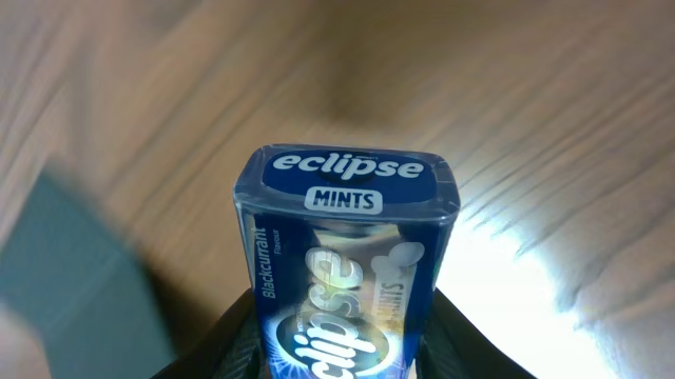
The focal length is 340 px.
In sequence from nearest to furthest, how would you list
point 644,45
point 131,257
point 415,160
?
point 415,160, point 644,45, point 131,257

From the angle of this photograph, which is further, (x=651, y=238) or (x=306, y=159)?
(x=651, y=238)

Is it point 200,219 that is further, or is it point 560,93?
point 200,219

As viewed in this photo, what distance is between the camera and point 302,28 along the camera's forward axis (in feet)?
0.49

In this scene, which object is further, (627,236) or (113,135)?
(113,135)

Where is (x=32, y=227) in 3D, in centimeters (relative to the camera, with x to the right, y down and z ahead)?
(-23.4, 3.1, 26.2)

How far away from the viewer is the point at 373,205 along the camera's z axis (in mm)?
61

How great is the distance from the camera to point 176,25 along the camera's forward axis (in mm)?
164

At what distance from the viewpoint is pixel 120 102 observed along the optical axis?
0.19 metres

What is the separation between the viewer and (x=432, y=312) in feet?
0.24

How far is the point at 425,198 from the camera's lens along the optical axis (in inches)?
2.45

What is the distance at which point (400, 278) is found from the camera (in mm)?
65

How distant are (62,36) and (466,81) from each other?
0.690ft

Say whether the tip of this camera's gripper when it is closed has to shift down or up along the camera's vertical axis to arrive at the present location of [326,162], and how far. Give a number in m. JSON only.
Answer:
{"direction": "up", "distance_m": 0.040}

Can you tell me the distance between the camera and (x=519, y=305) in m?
0.17

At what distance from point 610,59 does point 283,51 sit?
0.13m

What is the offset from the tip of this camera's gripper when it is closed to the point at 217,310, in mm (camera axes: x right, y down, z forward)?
(-82, 52, 146)

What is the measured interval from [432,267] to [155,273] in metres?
0.24

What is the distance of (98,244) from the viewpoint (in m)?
0.25

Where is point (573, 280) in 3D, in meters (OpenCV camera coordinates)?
(0.113, 0.044, 0.161)

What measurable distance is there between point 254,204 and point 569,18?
0.13 m

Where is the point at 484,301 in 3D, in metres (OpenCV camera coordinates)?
(0.079, 0.060, 0.179)

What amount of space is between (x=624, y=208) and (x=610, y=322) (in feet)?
0.20

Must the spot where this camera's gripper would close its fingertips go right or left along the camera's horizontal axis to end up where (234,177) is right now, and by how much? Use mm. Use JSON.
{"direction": "left", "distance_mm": 55}

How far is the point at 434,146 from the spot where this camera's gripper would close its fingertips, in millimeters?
91

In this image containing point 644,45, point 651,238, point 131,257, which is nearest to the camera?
point 644,45

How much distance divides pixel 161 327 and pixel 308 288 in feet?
0.65
